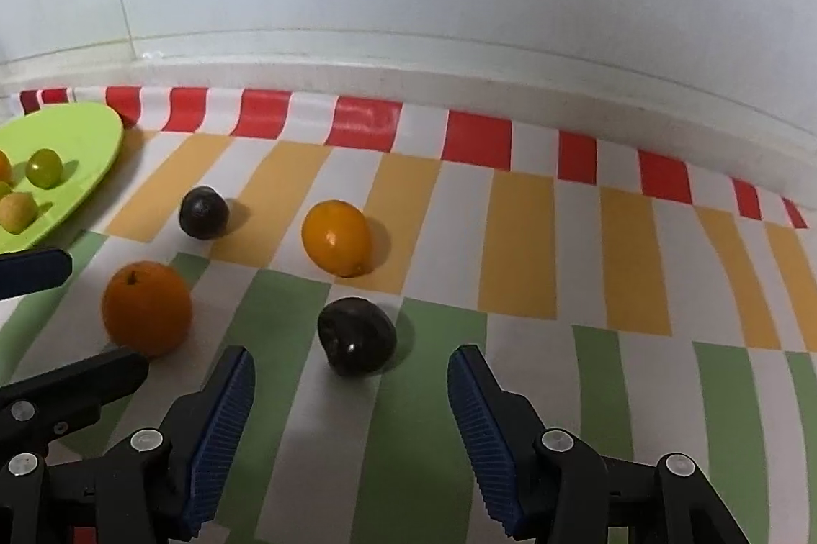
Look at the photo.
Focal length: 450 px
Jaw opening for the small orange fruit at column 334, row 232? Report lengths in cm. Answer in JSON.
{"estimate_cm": 3.0}
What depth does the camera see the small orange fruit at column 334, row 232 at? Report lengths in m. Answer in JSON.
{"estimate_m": 0.192}
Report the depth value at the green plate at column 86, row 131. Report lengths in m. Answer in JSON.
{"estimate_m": 0.296}
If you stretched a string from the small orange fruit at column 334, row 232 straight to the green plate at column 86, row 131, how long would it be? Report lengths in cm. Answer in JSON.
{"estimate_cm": 23.9}
